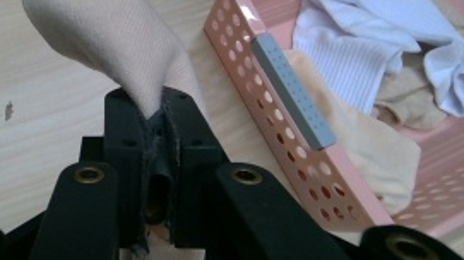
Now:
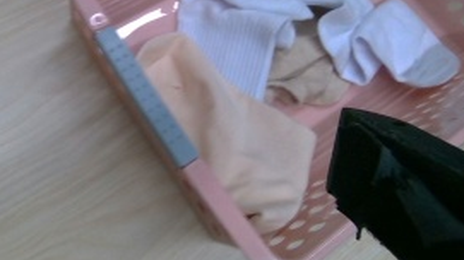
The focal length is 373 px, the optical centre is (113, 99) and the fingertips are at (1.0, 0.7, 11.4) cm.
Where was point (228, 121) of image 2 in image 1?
[344, 126]
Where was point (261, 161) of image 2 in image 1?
[373, 162]
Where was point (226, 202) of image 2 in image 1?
[359, 181]
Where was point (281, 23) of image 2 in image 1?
[394, 51]
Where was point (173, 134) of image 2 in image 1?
[317, 121]
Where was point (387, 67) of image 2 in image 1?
out of view
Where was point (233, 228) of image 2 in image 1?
[365, 202]
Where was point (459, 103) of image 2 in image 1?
out of view
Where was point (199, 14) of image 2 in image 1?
[314, 37]
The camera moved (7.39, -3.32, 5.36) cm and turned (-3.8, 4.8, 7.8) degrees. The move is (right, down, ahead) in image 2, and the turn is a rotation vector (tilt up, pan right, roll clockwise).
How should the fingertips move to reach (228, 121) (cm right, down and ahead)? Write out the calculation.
Match in image 1: (344, 126)
Lens distortion: small
Without the rotation = (344, 126) rotated by (3.8, -4.8, -7.8) degrees = (303, 73)
Parallax in x = 303 - 228 = 75 px
Pixels from centre = 303 - 113 = 190 px
Depth = (focal length * move right - pixels from centre * move ahead) / parallax = (373 * 7.39 - 190 * 5.36) / 75 = (2756.47 - 1018.4) / 75 = 1738.07 / 75 = 23.2 cm
Right of the camera = (x - centre x) * depth / focal length = (228 - 113) * 23.2 / 373 = 7.2 cm
Down from the camera = (y - centre y) * depth / focal length = (121 - 99) * 23.2 / 373 = 1.4 cm
From the fingertips = (right, down, depth) - fingertips = (7.2, 1.4, 23.2) - (1.0, 0.7, 11.4) = (6.2, 0.7, 11.8) cm
Is that point where the fingertips would close? no
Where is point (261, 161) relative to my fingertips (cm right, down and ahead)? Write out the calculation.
Match in image 1: (373, 162)
Lens distortion: small
Without the rotation = (373, 162) rotated by (3.8, -4.8, -7.8) degrees = (332, 103)
Parallax in x = 332 - 261 = 71 px
Pixels from centre = 332 - 113 = 219 px
Depth = (focal length * move right - pixels from centre * move ahead) / parallax = (373 * 7.39 - 219 * 5.36) / 71 = (2756.47 - 1173.84) / 71 = 1582.63 / 71 = 22.3 cm
Right of the camera = (x - centre x) * depth / focal length = (261 - 113) * 22.3 / 373 = 8.8 cm
Down from the camera = (y - centre y) * depth / focal length = (161 - 99) * 22.3 / 373 = 3.7 cm
From the fingertips = (right, down, depth) - fingertips = (8.8, 3.7, 22.3) - (1.0, 0.7, 11.4) = (7.8, 3.0, 10.9) cm
Is that point where the fingertips would close? no
